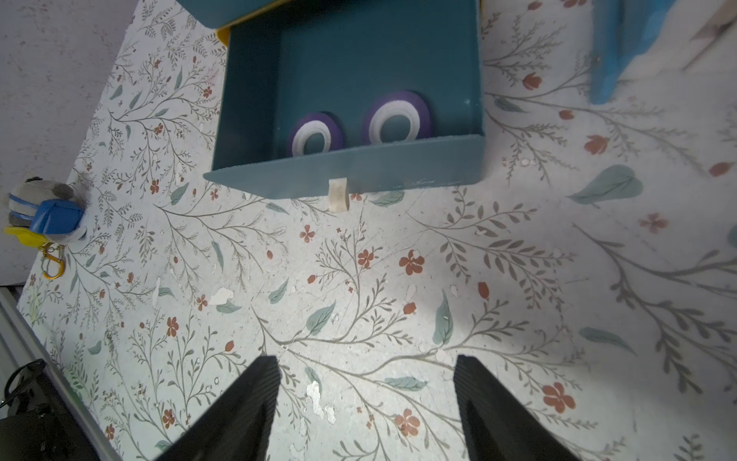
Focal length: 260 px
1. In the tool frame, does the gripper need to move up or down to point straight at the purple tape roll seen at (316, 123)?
Up.
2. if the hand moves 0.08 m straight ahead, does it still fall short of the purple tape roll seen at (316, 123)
Yes.
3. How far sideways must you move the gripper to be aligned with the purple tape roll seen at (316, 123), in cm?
Left 4.6 cm.
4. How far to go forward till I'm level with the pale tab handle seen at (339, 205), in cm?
9.8 cm.
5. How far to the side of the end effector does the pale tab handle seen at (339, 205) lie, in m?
Left 0.019 m.
